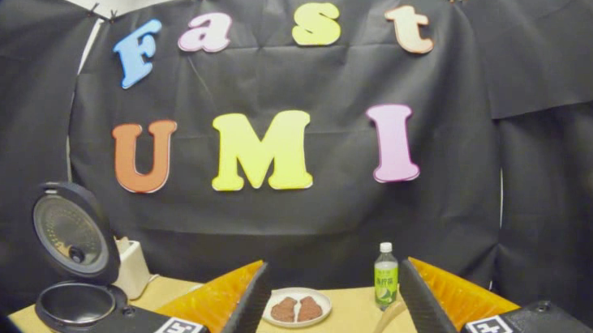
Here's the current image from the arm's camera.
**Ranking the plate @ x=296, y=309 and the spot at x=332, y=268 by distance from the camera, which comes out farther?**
the spot at x=332, y=268

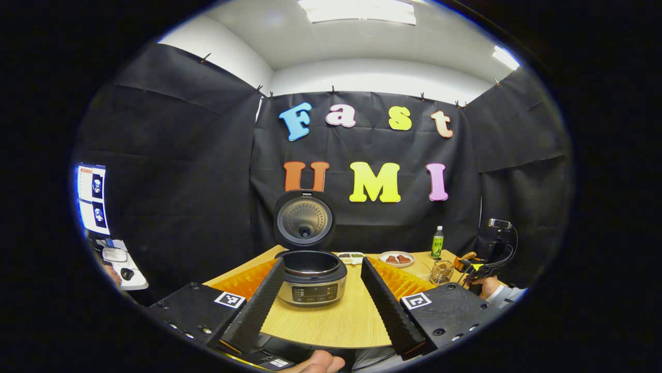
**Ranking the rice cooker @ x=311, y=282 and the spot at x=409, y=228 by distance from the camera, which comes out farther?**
the spot at x=409, y=228

